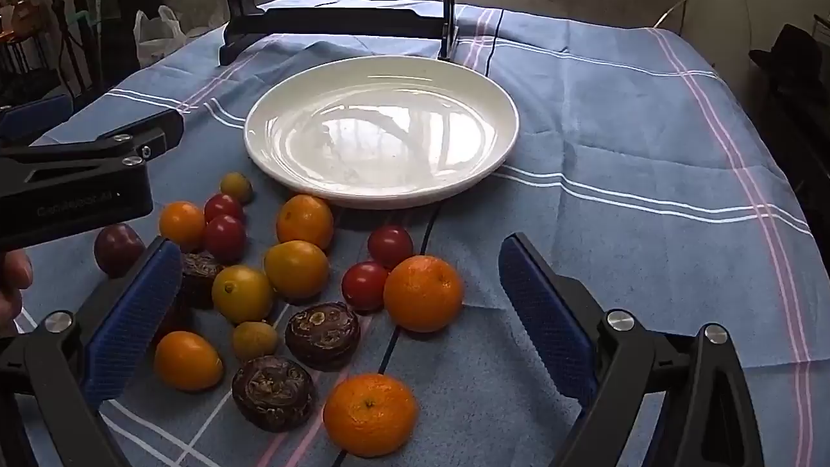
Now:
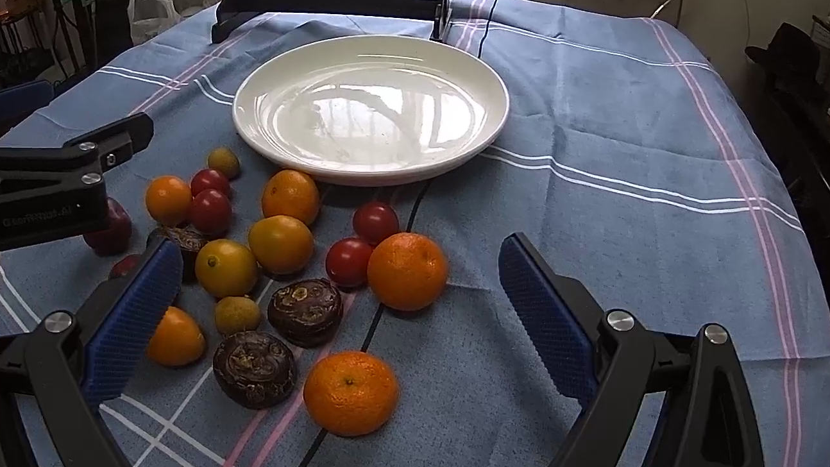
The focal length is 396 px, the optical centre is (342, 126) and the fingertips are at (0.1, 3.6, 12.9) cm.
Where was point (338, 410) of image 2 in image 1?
[358, 431]
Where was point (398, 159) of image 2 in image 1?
[408, 181]
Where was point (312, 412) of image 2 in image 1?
[332, 434]
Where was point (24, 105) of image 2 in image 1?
[41, 122]
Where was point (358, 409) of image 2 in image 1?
[378, 430]
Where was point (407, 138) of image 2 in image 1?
[416, 159]
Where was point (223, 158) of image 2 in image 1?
[236, 183]
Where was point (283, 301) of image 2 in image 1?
[301, 326]
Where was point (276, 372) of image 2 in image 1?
[295, 396]
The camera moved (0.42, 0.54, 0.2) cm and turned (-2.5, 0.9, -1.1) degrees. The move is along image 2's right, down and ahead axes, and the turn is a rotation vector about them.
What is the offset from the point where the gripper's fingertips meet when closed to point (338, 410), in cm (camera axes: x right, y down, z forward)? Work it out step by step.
In image 1: (358, 431)
Lens distortion: too large to triangulate
Estimated depth ~ 14.0 cm
Right of the camera ~ -0.2 cm
Down from the camera ~ 12.3 cm
From the fingertips = (right, down, depth) - fingertips = (-0.2, 12.3, 14.0) - (0.1, 3.6, 12.9) = (-0.3, 8.7, 1.1) cm
Between the fingers? no
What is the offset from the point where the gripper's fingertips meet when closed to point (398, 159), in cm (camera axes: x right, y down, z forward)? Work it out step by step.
In image 1: (408, 181)
Lens distortion: small
With the camera's turn undone = (408, 181) rotated by (2.5, -0.9, 1.1) degrees = (400, 165)
Parallax in y = 165 - 159 = 6 px, too small to triangulate
Estimated depth ~ 31.8 cm
Right of the camera = (x - centre x) * depth / focal length = (398 - 342) * 31.8 / 396 = 4.5 cm
Down from the camera = (y - centre y) * depth / focal length = (159 - 126) * 31.8 / 396 = 2.7 cm
From the fingertips = (right, down, depth) - fingertips = (4.5, 2.7, 31.8) - (0.1, 3.6, 12.9) = (4.4, -0.9, 18.9) cm
Between the fingers? no
